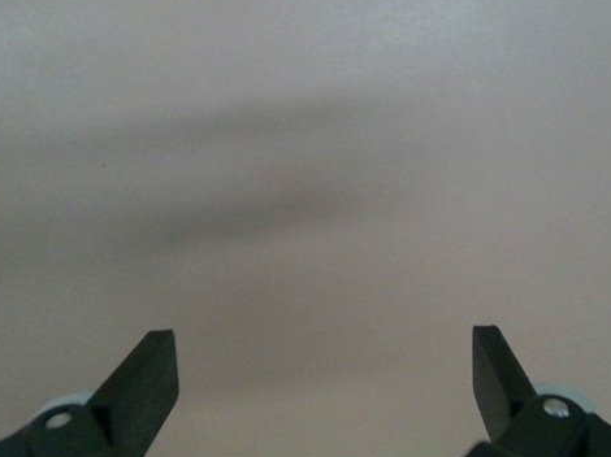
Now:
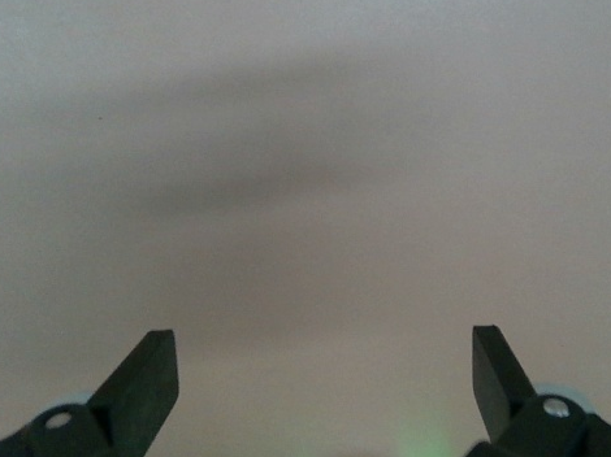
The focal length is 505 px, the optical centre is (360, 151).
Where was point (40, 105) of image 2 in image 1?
[47, 152]
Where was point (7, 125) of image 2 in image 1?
[12, 170]
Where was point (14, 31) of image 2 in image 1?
[27, 81]
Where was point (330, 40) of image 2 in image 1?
[329, 97]
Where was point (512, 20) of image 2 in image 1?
[504, 82]
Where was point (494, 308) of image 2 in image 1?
hidden
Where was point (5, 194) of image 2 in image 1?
[5, 237]
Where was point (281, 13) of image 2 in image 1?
[283, 71]
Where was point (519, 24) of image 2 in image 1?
[511, 85]
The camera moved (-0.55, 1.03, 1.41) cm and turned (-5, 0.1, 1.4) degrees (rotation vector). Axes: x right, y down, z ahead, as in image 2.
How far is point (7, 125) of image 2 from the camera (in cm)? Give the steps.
Same point in image 1: (12, 170)
Lens distortion: small
Corrected for the turn = (12, 170) rotated by (5, -0.1, -1.4) degrees = (11, 134)
Parallax in y = 134 - 125 = 9 px, too small to triangulate
Depth ≈ 53.6 cm
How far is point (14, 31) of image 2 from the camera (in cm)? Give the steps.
Same point in image 1: (27, 81)
Lens distortion: small
Corrected for the turn = (27, 81) rotated by (5, -0.1, -1.4) degrees = (18, 44)
Parallax in y = 44 - 31 = 13 px
Pixels from centre = 44 - 151 = -107 px
Depth = (focal length × move down - pixels from centre × move ahead) / parallax = (505 × 1.03 - (-107) × 1.41) / 13 = (520.15 - (-150.87)) / 13 = 671.02 / 13 = 51.6 cm
